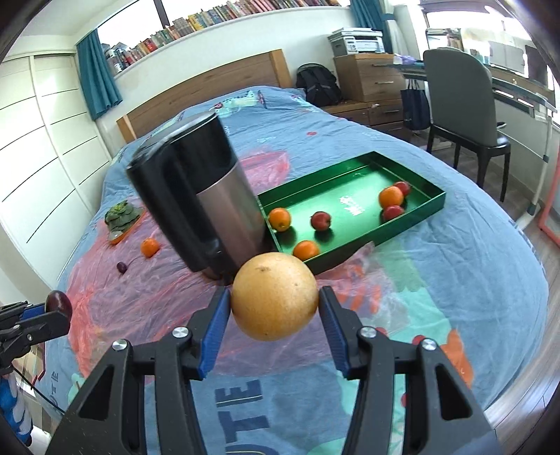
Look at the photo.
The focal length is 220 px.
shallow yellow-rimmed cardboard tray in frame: No
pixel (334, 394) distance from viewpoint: 17 centimeters
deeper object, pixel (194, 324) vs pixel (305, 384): Pixel (305, 384)
